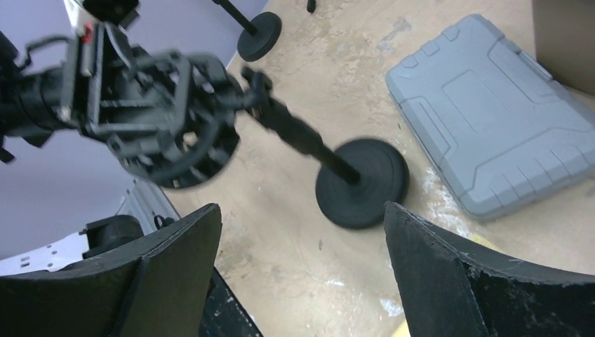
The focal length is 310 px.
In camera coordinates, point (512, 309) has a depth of 60 millimeters.
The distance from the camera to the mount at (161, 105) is 237 millimeters.
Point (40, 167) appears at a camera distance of 585 millimeters.
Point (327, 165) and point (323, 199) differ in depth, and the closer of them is point (327, 165).
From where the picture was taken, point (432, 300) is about 96 millimeters away.
